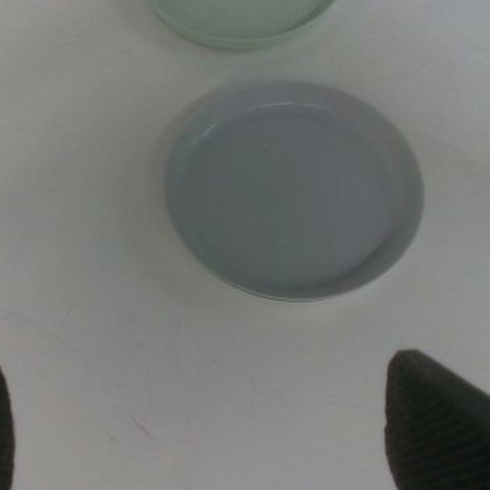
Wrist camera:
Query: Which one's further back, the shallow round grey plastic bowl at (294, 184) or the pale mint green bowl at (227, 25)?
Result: pale mint green bowl
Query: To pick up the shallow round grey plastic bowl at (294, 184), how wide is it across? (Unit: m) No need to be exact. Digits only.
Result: 0.18
